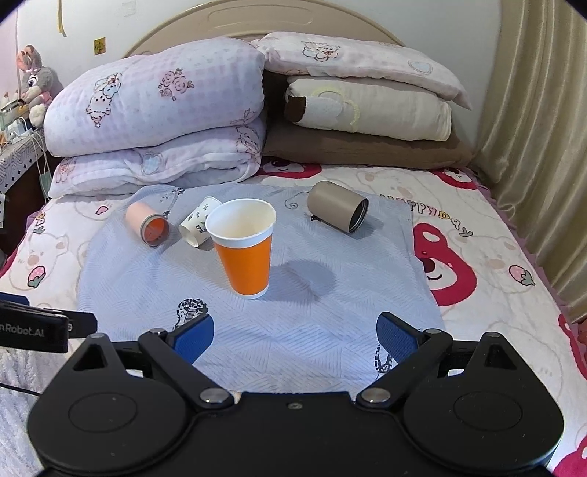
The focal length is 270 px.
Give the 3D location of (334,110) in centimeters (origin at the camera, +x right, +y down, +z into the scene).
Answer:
(9.8, -36.7, 62.4)

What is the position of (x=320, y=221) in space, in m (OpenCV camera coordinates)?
(0.050, -0.066, 0.545)

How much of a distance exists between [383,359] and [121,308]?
0.42m

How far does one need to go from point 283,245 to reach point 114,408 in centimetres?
45.3

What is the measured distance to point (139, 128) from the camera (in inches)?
20.31

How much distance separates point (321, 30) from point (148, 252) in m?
0.97

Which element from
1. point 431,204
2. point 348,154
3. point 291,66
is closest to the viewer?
point 291,66

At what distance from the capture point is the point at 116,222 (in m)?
0.53

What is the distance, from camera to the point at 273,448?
0.04 metres

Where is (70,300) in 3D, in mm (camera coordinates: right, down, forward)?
(-444, 90, 395)

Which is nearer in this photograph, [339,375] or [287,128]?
[339,375]

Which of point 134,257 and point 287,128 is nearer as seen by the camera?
point 134,257

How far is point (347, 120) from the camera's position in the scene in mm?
648

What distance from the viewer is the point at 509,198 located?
92.2 cm

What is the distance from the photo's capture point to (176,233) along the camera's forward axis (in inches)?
19.85

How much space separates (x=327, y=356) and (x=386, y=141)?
0.62m

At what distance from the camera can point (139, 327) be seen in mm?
356

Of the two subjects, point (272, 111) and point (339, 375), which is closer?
point (339, 375)

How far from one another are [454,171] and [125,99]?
0.97 metres

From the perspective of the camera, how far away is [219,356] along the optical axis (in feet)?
1.15

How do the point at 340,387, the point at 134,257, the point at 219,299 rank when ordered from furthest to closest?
1. the point at 134,257
2. the point at 219,299
3. the point at 340,387

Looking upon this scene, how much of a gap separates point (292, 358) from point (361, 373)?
3.82 inches

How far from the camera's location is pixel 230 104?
0.53m
